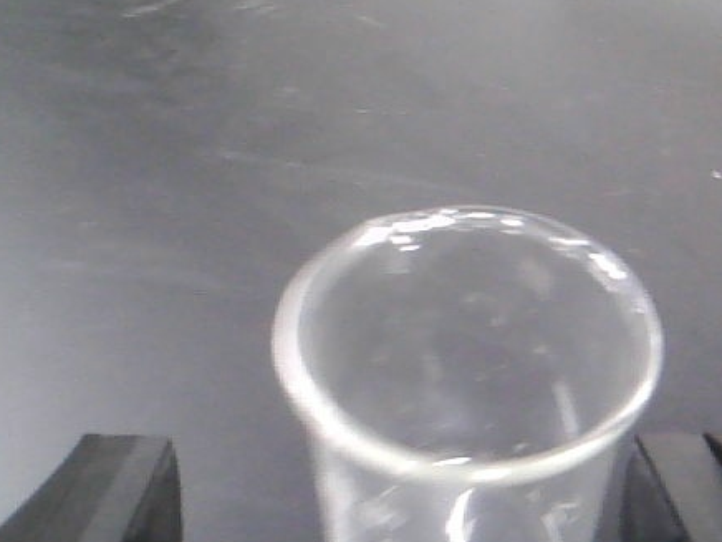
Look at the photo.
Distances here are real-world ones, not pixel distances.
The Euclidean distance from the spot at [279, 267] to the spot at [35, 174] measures 10.5 centimetres.
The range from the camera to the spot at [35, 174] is 29.9 centimetres.
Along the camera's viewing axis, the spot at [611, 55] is 34.3 centimetres out.
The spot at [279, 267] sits 25.5 centimetres from the camera.
